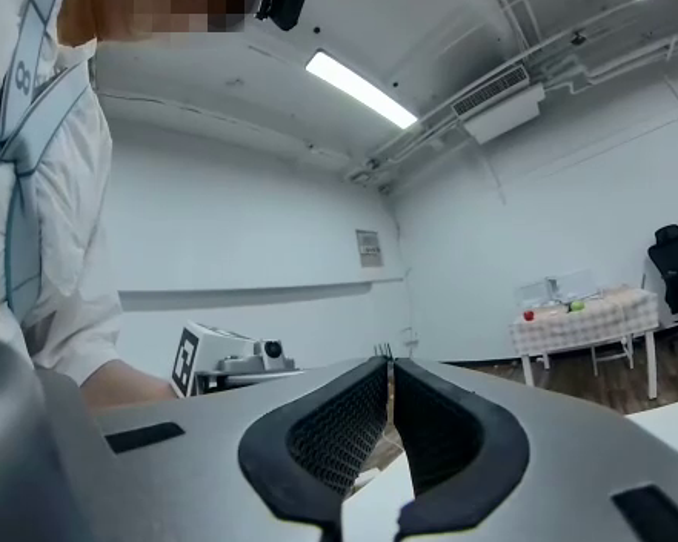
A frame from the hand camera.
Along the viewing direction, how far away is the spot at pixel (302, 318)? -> 2.57m
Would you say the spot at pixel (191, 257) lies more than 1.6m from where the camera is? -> Yep
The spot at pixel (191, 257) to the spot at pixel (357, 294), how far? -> 1.92m
